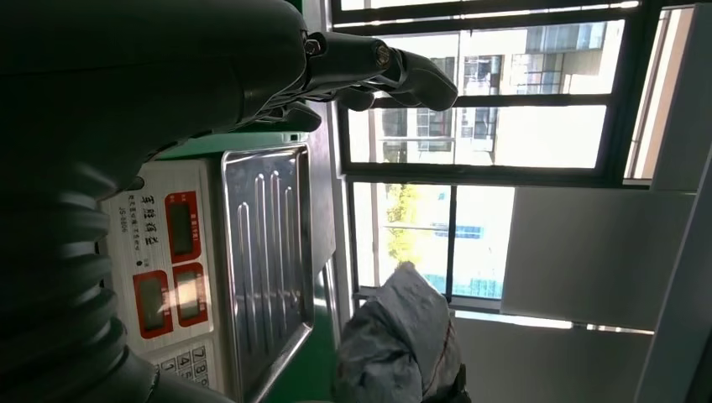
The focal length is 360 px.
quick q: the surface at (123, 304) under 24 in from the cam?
yep

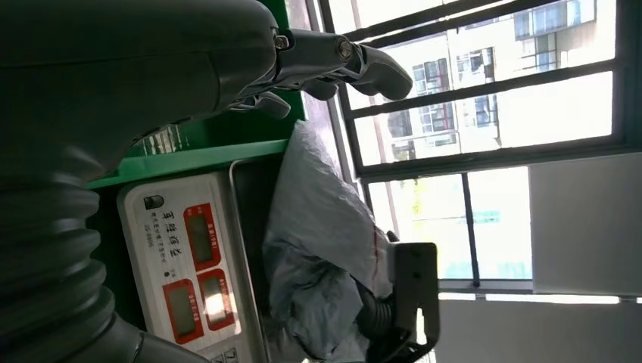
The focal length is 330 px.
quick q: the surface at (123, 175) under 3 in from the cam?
nope

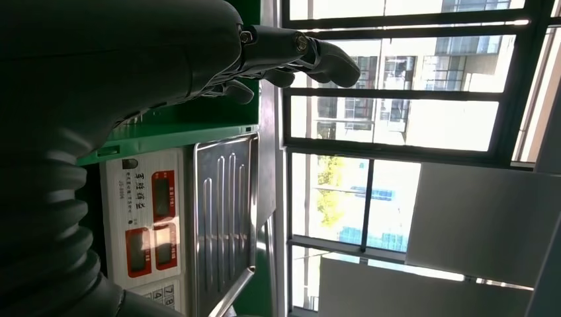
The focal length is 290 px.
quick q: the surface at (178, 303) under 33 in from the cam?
yep

